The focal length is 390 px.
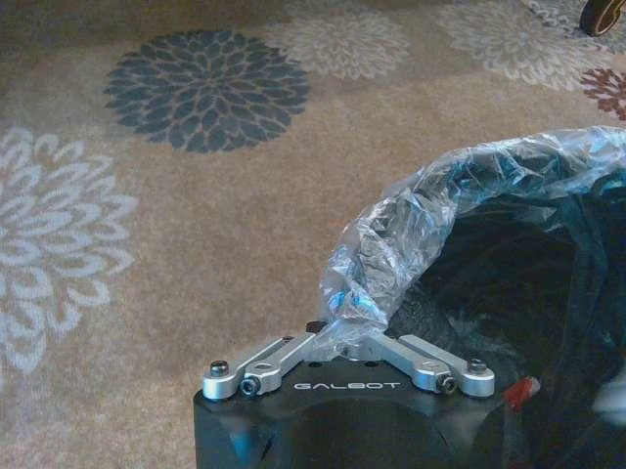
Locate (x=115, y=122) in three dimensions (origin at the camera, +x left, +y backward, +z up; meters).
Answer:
(0.339, -0.652, 0.200)

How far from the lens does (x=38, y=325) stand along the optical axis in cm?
45.6

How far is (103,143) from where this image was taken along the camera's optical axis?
2.046 ft

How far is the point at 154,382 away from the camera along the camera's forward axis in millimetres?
438

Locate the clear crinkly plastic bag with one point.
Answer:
(411, 224)

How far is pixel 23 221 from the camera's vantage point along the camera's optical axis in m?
0.529

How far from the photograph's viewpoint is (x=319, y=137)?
0.689m

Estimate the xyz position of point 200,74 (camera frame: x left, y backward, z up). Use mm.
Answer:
(224, -748, 323)

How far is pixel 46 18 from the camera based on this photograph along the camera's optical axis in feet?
2.582

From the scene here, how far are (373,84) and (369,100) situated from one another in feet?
0.177

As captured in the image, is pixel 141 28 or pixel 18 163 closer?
pixel 18 163

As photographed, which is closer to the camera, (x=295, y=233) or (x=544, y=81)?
(x=295, y=233)

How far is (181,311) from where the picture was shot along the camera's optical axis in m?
0.488

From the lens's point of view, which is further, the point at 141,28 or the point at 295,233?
the point at 141,28

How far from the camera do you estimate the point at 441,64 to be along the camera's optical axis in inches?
34.10

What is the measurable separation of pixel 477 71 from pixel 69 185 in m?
0.848

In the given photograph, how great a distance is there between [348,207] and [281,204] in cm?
10.6

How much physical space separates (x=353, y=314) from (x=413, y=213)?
58 mm
